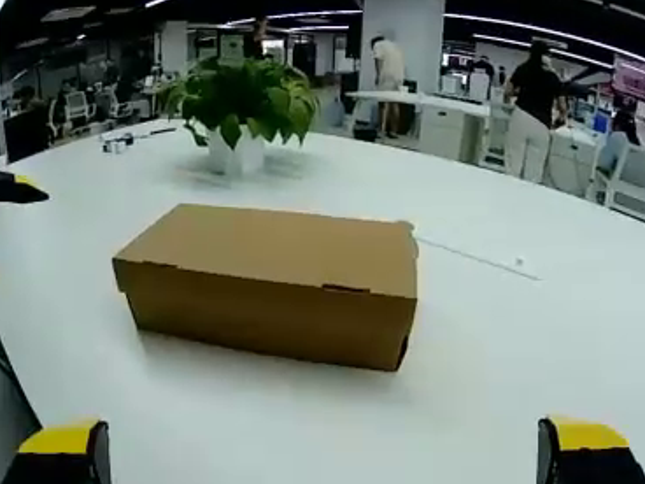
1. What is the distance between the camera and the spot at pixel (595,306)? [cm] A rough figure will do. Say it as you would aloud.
Forty-four centimetres.
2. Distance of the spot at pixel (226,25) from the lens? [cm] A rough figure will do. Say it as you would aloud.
Five hundred sixty-one centimetres.
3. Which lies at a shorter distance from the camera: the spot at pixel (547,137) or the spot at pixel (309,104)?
The spot at pixel (309,104).
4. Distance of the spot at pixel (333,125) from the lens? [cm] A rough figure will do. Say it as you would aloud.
Four hundred seventy-nine centimetres.
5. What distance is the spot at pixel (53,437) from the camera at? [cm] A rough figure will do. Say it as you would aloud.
Seven centimetres.
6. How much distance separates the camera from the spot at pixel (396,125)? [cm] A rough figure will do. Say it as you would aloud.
Four hundred fifty-six centimetres.
